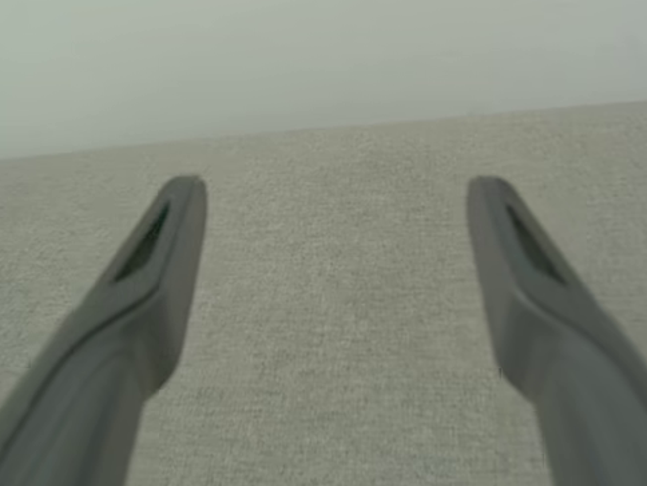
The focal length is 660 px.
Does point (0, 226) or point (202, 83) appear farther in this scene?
point (202, 83)

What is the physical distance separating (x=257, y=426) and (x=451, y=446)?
78 mm

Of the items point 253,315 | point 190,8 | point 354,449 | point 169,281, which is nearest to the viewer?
point 169,281

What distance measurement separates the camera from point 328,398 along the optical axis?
280 millimetres

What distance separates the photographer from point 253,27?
0.623m

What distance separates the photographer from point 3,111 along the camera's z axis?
727 mm

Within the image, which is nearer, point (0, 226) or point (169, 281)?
point (169, 281)

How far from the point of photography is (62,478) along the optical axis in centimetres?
6.5

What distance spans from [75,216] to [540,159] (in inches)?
11.87

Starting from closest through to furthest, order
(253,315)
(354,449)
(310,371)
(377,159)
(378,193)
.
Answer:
1. (354,449)
2. (310,371)
3. (253,315)
4. (378,193)
5. (377,159)

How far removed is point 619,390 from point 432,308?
0.774ft

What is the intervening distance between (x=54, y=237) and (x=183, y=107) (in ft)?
1.026

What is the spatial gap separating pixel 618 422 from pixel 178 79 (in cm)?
65.6

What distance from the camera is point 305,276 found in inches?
13.37

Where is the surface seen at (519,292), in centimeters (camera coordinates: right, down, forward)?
(2.5, 0.6, 8.6)

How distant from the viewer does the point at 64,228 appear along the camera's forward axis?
1.391 feet

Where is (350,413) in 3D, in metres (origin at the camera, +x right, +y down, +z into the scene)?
(0.011, 0.068, 0.273)

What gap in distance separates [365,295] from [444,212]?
0.076 m

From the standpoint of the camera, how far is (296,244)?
364mm

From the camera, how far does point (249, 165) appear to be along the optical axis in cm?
45.2

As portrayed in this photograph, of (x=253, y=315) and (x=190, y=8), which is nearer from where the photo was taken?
(x=253, y=315)

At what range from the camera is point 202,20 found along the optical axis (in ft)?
2.056

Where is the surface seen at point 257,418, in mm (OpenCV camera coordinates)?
(-27, 71, 280)
